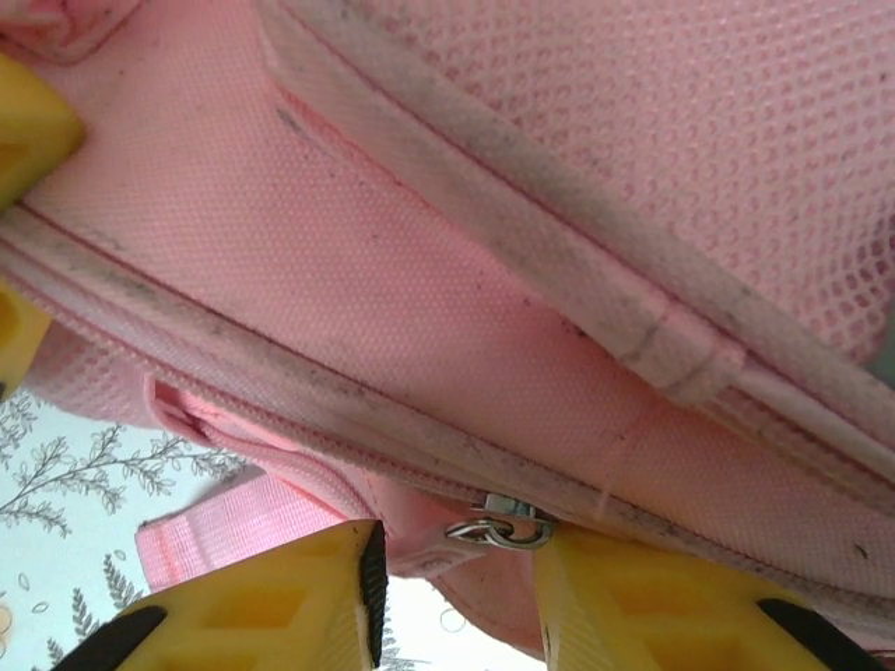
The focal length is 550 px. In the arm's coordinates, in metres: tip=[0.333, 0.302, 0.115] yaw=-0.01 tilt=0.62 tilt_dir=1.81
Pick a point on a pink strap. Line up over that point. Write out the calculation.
Pink strap: pixel (262, 513)
Where the gripper would land: (458, 543)
Error right in the image ≈ -0.086 m
Error up in the image ≈ -0.010 m (measured parallel to the ground, though from here the point appears above the landing spot)
Image right, in the arm's axes = (cos(yaw), sin(yaw)) = (cos(-0.01), sin(-0.01)) = (1.000, -0.010)
Image up, in the arm's axes = (-sin(yaw), cos(yaw)) = (0.010, 1.000)
Move = error right × image right + error up × image up = -0.086 × (1.000, -0.010) + (-0.010) × (0.010, 1.000) = (-0.086, -0.009) m
Goal = tip + move = (0.333, 0.302) + (-0.086, -0.009) = (0.247, 0.293) m
Distance to move = √((-0.086)² + (-0.009)²) = 0.086 m
Lined up already (within 0.02 m)? 0.086 ≥ 0.02, so no
